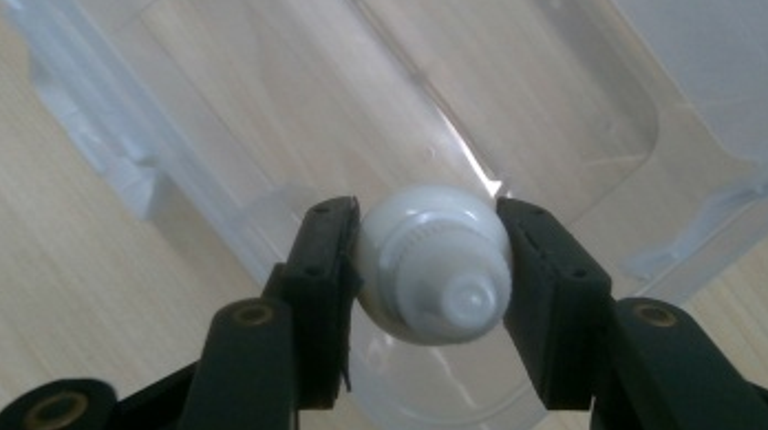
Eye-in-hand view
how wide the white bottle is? ~2.7cm
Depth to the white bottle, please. ~7.9cm
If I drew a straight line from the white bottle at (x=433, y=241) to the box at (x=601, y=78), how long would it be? ~20.5cm
